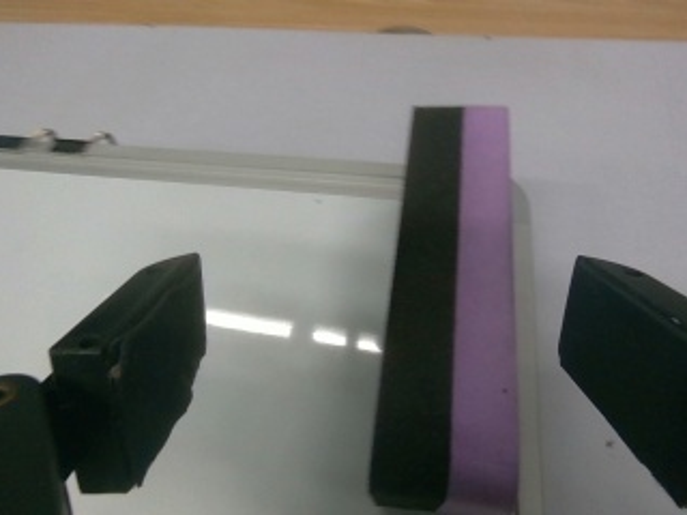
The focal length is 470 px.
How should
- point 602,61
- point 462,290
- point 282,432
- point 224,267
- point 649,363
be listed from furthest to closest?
point 602,61
point 224,267
point 282,432
point 462,290
point 649,363

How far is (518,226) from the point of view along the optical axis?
17.2 cm

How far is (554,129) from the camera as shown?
8.41 inches

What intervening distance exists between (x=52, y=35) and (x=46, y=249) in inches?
7.23

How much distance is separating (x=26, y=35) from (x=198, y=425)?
0.290m

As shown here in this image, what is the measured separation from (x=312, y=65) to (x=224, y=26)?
0.243 feet

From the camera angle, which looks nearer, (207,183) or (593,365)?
(593,365)

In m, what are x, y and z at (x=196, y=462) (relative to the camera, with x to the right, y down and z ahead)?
(-0.045, 0.062, 0.141)

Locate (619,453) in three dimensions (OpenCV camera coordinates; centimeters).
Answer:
(8.3, 5.9, 14.1)

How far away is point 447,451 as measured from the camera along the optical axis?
89 mm

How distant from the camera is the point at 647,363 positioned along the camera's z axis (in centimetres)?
7.2

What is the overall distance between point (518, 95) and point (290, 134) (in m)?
0.112

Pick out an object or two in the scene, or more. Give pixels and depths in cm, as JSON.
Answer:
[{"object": "purple-and-black eraser", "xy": [451, 322], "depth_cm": 10.4}]

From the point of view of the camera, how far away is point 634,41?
0.805 ft

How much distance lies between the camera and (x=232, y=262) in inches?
6.95

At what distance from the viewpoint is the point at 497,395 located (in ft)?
0.308

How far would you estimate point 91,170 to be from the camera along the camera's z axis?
0.677 ft

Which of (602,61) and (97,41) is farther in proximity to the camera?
(97,41)
